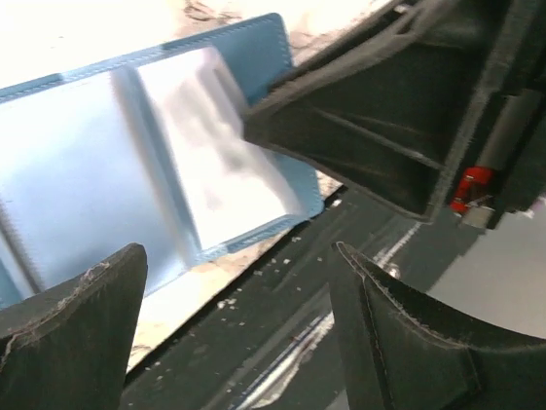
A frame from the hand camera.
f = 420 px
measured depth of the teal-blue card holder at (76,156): 169 mm.
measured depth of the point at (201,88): 192 mm.
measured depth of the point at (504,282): 397 mm.
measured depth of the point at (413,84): 130 mm.
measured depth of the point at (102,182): 176 mm.
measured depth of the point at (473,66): 119 mm.
